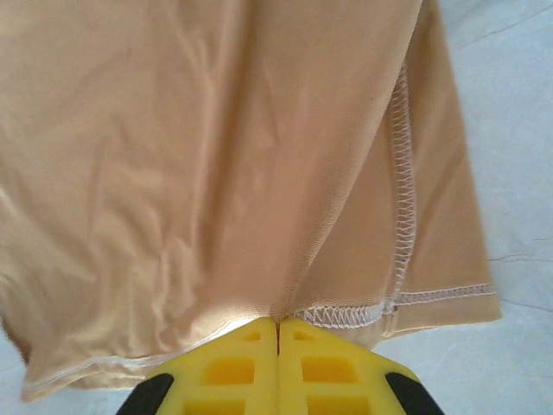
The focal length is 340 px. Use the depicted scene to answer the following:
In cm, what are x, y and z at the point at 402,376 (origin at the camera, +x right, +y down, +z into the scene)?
(2.4, 3.1, 6.2)

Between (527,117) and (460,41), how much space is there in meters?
0.042

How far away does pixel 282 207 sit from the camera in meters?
0.172

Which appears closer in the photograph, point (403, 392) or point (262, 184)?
point (403, 392)

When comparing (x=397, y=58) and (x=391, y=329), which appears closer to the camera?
(x=397, y=58)

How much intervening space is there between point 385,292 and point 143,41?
0.640ft

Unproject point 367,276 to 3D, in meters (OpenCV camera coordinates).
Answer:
(0.047, 0.033, 0.168)

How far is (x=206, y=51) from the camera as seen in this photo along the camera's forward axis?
185 millimetres

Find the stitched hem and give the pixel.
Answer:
[346, 314]

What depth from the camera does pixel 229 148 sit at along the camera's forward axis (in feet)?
0.622

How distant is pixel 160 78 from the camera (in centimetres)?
20.0

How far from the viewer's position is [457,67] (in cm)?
14.5

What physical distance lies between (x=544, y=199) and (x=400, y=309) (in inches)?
3.12

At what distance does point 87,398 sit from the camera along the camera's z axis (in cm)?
29.6

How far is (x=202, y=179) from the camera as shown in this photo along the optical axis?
0.648ft

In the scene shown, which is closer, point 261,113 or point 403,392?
point 403,392

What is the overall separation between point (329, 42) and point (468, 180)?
9.0 centimetres

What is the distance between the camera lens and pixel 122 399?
27.9 centimetres
